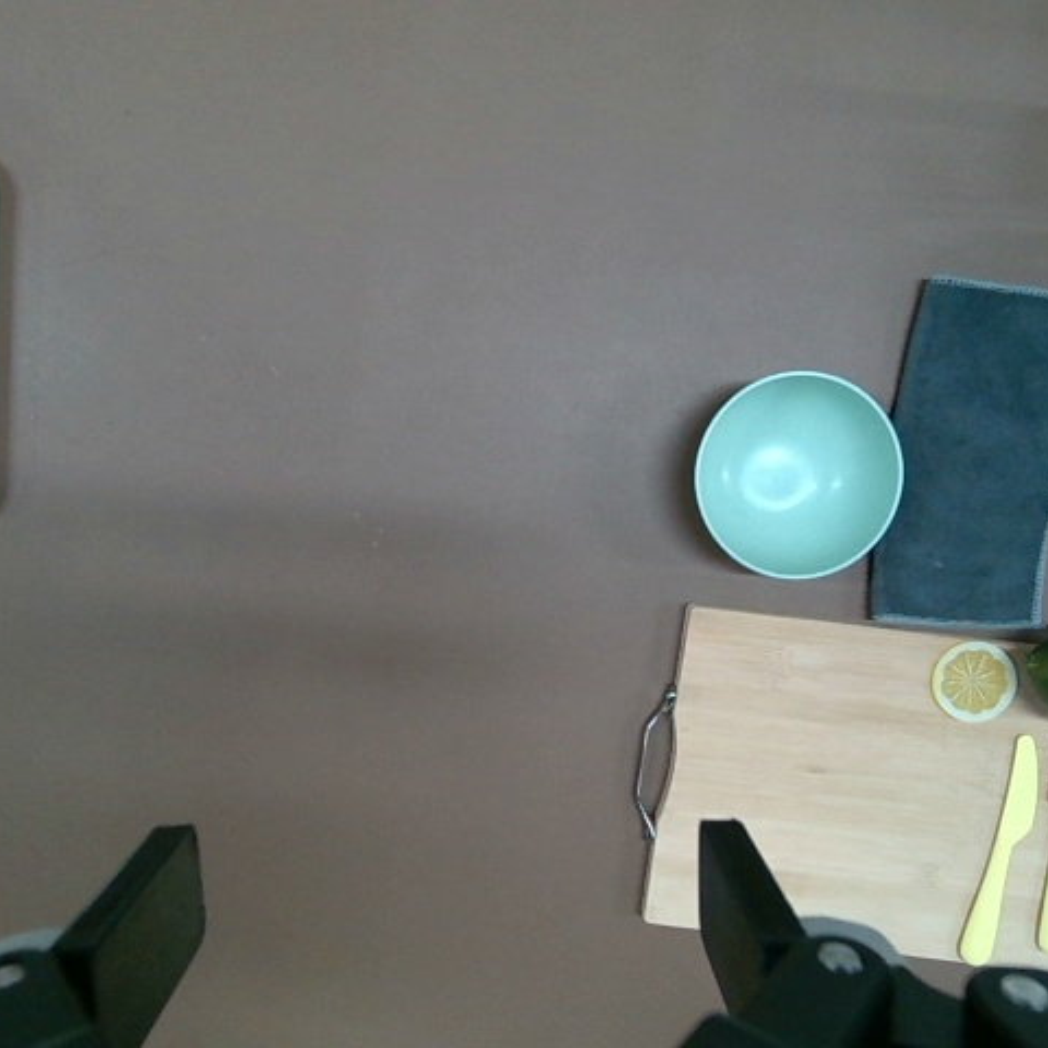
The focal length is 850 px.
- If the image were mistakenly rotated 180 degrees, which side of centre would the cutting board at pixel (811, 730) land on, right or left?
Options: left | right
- left
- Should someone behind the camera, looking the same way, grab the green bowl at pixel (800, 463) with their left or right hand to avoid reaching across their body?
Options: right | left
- right
